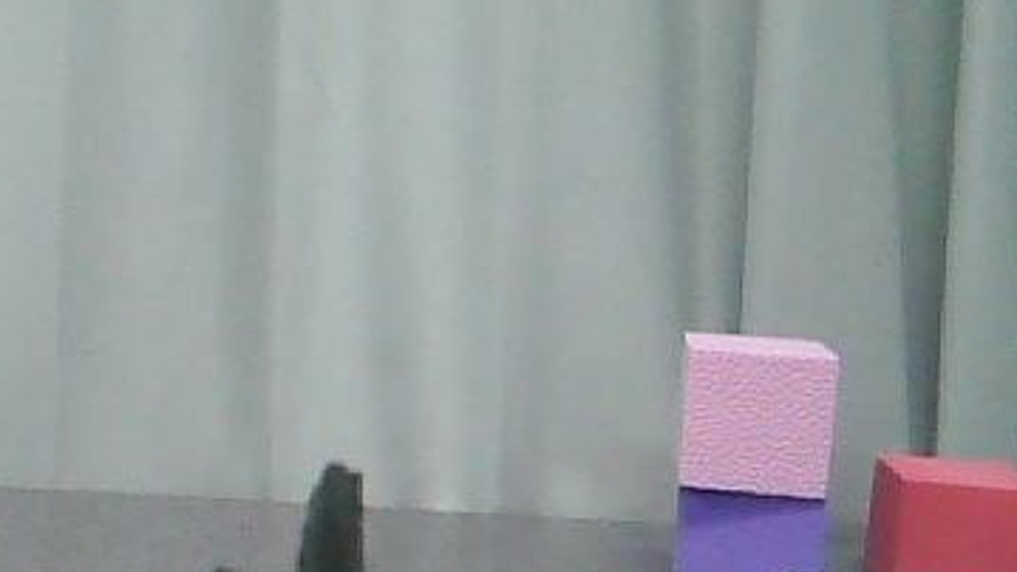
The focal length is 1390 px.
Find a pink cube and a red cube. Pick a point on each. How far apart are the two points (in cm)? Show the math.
Pink cube: at (760, 397), depth ≈ 58.7 cm
Red cube: at (956, 522), depth ≈ 63.4 cm
Difference across the image ≈ 11.8 cm
Depth difference = 63.4 − 58.7 = 4.7 cm
Total distance = √(difference across the image² + depth difference²) = √(11.8² + 4.7²) = 12.7 cm
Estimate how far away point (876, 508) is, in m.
0.680
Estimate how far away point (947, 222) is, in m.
0.759
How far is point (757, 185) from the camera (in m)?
0.747
